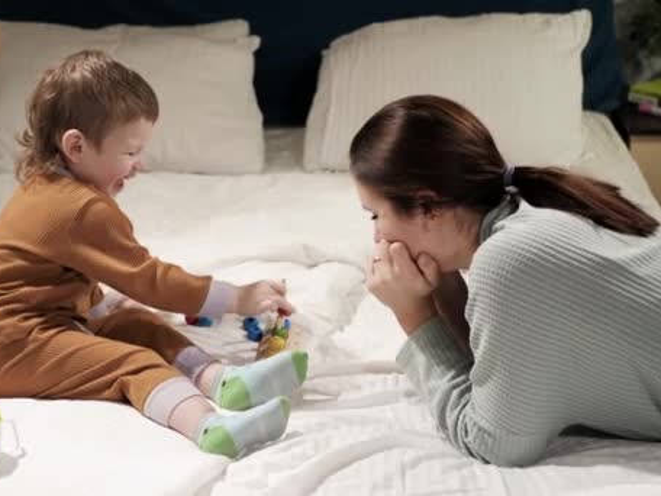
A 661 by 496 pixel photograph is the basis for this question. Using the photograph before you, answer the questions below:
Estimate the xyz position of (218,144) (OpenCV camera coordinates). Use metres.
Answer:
(-0.28, -0.26, 2.99)

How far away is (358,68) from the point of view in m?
3.04

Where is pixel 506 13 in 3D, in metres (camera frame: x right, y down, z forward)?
(0.47, -0.63, 3.18)

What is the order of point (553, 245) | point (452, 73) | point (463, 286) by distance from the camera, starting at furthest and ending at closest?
point (452, 73) > point (463, 286) > point (553, 245)

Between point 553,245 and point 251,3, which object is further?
point 251,3

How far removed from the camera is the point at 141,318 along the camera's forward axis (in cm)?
193

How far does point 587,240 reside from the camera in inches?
57.8

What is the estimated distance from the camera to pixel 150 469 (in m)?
1.53

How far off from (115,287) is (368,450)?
52cm

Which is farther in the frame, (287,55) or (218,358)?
(287,55)

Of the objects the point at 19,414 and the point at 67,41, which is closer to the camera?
the point at 19,414

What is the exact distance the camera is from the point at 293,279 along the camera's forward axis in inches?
87.3

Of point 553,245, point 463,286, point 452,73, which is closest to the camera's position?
point 553,245

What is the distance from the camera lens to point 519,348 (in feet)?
4.76

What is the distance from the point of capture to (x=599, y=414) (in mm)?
1536

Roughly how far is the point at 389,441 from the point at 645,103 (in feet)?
6.72

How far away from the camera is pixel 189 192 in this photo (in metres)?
2.85

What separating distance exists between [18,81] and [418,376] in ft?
5.68

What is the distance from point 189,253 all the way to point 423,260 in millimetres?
828

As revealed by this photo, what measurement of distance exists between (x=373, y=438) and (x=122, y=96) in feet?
2.23

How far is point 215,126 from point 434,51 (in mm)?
591

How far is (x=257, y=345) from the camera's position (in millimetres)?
1985

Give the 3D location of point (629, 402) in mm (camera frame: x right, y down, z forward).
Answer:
(382, 197, 1512)
